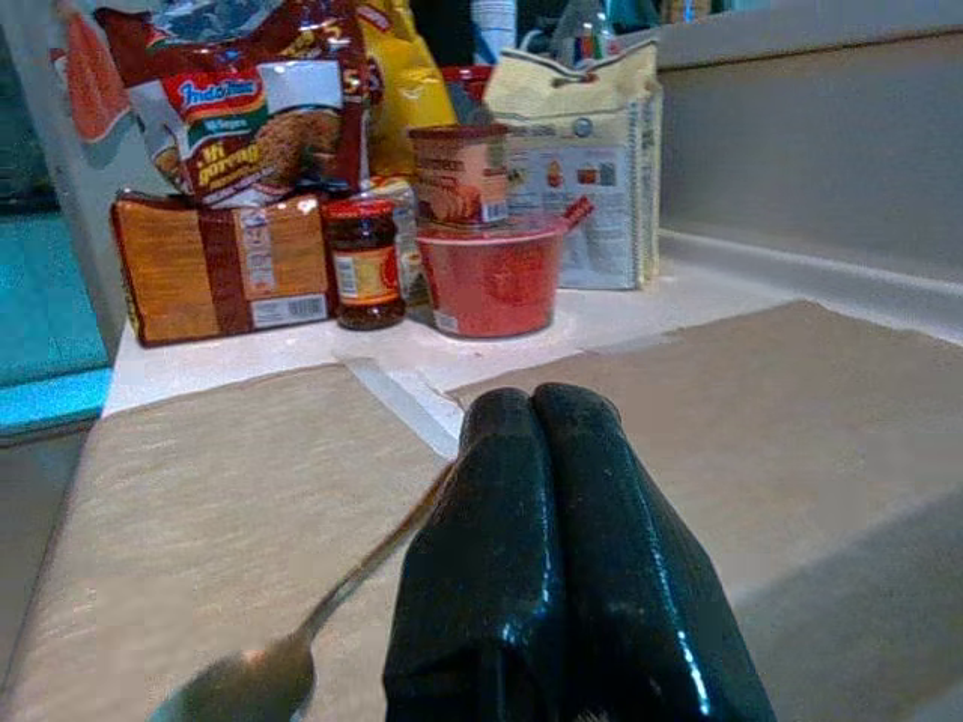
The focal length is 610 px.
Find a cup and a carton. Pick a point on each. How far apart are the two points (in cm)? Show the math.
Cup: at (489, 283), depth ≈ 46.1 cm
Carton: at (218, 271), depth ≈ 50.1 cm
Gap across the image ≈ 22.3 cm
Depth gap = 50.1 - 46.1 = 4.0 cm
Total distance = √(gap across the image² + depth gap²) = √(22.3² + 4.0²) = 22.7 cm
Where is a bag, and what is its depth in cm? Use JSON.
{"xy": [249, 106], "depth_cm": 47.4}
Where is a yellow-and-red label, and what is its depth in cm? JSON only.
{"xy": [363, 263], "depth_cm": 50.3}
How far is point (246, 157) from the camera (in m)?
0.488
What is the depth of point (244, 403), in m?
0.393
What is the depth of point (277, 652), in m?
0.207
